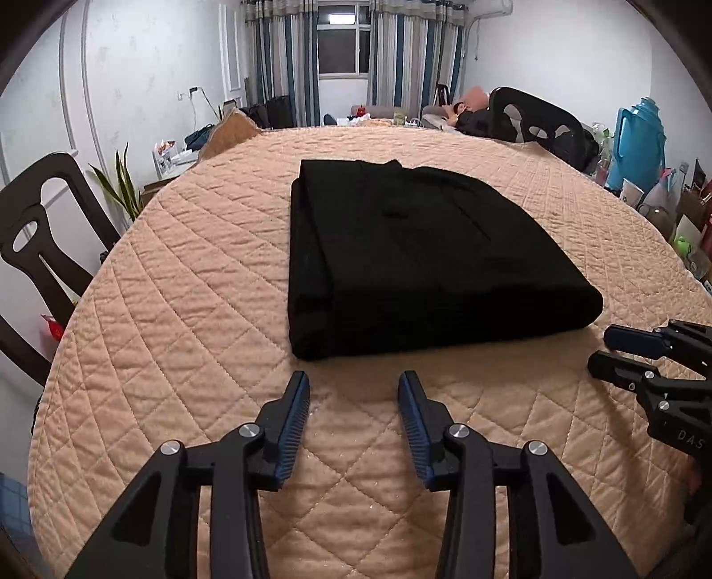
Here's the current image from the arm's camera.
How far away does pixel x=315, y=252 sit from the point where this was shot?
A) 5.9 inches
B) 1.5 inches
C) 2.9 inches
A
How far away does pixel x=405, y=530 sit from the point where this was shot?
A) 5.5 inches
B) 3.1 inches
B
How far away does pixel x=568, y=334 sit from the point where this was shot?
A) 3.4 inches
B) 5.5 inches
B
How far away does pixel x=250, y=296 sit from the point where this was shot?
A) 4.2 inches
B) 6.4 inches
B
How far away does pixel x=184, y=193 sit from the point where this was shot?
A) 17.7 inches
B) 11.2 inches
B
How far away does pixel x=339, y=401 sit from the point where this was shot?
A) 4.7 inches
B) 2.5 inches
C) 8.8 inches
A
